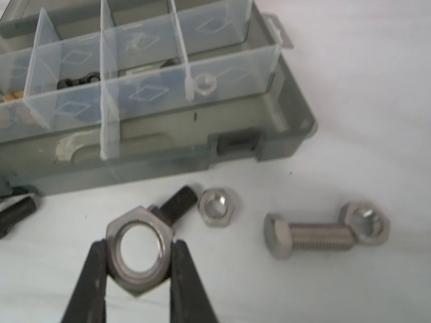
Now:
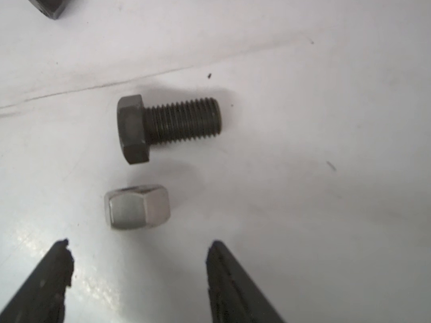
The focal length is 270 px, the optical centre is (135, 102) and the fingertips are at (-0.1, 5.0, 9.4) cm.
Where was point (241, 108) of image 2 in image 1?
out of view
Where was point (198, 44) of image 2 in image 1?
[268, 305]
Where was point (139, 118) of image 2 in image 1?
out of view
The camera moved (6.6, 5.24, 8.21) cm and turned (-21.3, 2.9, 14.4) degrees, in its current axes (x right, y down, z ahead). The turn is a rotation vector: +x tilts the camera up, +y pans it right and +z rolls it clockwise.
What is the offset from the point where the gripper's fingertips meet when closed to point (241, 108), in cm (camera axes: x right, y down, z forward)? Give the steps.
Match in image 1: out of view, so can't triangulate
Depth by eye ~ 11.4 cm
Right of the camera = (x - centre x) * depth / focal length = (241 - 135) * 11.4 / 270 = 4.5 cm
Down from the camera = (y - centre y) * depth / focal length = (108 - 102) * 11.4 / 270 = 0.3 cm
From the fingertips = (right, down, depth) - fingertips = (4.5, 0.3, 11.4) - (-0.1, 5.0, 9.4) = (4.6, -4.7, 2.0) cm
Would the fingertips close on that exact spot? no
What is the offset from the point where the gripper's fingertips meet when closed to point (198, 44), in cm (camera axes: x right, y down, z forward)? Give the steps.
Match in image 1: (268, 305)
Lens distortion: small, but non-square pixels can throw off triangulation
Depth by eye ~ 12.3 cm
Right of the camera = (x - centre x) * depth / focal length = (198 - 135) * 12.3 / 270 = 2.9 cm
Down from the camera = (y - centre y) * depth / focal length = (44 - 102) * 12.3 / 270 = -2.6 cm
From the fingertips = (right, down, depth) - fingertips = (2.9, -2.6, 12.3) - (-0.1, 5.0, 9.4) = (3.0, -7.6, 2.9) cm
Would the fingertips close on that exact spot? no
